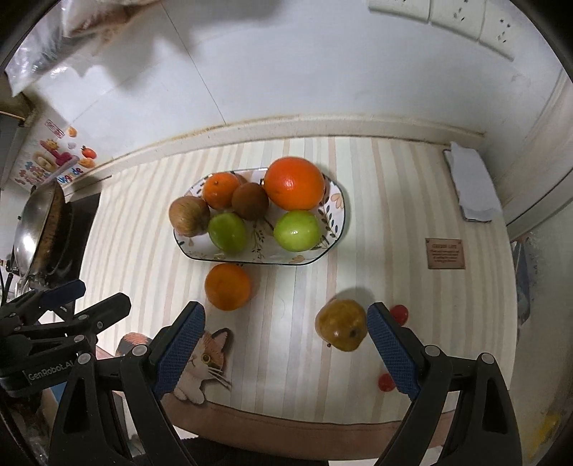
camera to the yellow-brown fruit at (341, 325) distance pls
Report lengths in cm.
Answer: 21.5 cm
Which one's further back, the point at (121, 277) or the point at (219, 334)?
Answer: The point at (121, 277)
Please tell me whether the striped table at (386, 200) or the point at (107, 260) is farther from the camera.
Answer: The point at (107, 260)
